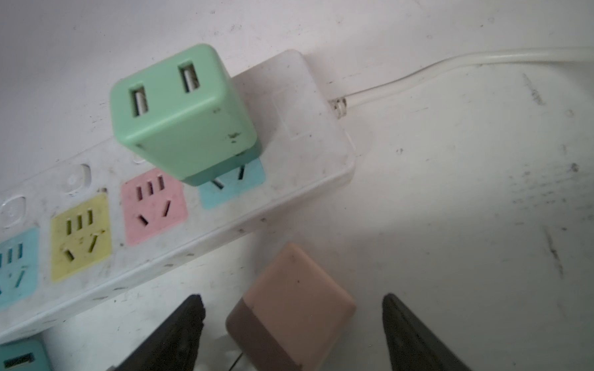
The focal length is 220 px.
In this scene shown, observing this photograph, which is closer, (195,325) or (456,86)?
(195,325)

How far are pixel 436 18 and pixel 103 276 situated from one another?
0.811ft

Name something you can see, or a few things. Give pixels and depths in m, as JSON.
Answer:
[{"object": "green plug", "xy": [181, 114], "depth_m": 0.069}, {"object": "tan plug", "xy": [302, 284], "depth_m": 0.100}]

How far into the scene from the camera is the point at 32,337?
13.3 centimetres

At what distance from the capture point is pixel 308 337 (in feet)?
0.309

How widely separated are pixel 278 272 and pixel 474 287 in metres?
0.095

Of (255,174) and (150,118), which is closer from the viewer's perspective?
(150,118)

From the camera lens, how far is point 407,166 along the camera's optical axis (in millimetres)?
131

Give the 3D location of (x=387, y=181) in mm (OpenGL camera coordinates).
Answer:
(52, 2, -131)

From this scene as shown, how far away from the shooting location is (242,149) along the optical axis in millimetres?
98

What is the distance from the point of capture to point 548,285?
0.108 m

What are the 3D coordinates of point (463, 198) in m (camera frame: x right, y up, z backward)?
(0.089, -0.006, -0.123)

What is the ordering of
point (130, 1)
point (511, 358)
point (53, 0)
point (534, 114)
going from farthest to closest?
1. point (53, 0)
2. point (130, 1)
3. point (534, 114)
4. point (511, 358)

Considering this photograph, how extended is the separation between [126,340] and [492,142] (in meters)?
0.233

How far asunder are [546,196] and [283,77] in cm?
14.9

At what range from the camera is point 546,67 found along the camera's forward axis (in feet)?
0.441

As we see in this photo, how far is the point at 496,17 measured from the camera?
0.483 feet

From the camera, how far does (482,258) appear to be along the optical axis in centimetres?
11.4
